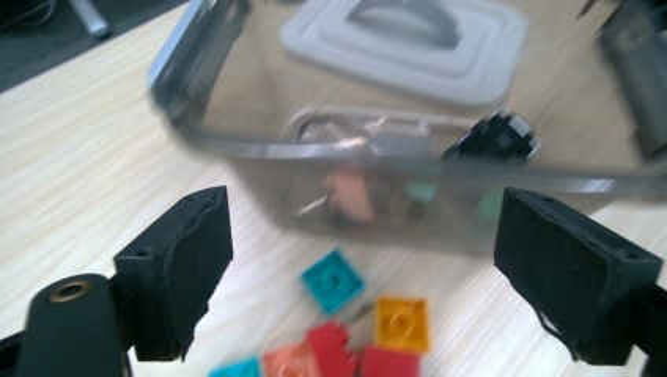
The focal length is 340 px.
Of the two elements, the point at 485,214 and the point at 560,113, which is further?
the point at 560,113

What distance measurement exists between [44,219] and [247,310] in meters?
0.19

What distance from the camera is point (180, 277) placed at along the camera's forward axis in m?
0.07

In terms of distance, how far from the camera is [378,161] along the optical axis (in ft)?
0.45

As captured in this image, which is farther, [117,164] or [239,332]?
[117,164]

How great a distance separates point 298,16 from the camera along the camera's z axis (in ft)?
1.27

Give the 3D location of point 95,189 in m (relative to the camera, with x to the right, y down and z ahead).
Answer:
(-0.204, 0.000, 0.290)

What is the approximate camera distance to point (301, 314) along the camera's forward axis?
233mm

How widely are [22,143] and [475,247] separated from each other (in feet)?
1.34

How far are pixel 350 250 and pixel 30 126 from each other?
1.097 ft

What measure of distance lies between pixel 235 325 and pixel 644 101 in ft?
0.88

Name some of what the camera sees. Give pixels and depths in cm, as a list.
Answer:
- teal brick [332,280]: 22.7 cm
- orange brick [401,324]: 21.0 cm

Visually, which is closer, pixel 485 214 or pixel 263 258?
pixel 485 214

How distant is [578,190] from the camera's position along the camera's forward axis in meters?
0.13

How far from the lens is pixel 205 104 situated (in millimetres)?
180

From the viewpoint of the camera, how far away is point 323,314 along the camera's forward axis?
232 millimetres

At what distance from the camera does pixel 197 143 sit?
0.15 m

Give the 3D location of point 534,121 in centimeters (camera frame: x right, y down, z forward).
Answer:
(18.4, -6.2, 31.0)
